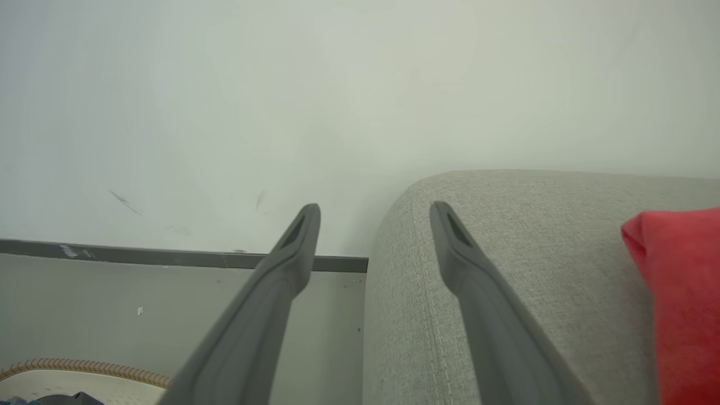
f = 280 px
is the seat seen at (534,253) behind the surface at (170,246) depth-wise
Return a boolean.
False

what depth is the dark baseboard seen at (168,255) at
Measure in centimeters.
It's about 58.1 cm away.

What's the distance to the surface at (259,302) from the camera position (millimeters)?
It's 68 mm away.

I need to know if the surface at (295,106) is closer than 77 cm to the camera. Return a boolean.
True

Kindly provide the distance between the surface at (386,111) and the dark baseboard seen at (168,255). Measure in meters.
It's about 0.550 m.

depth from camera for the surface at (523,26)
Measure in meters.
The surface at (523,26) sits about 0.309 m away.

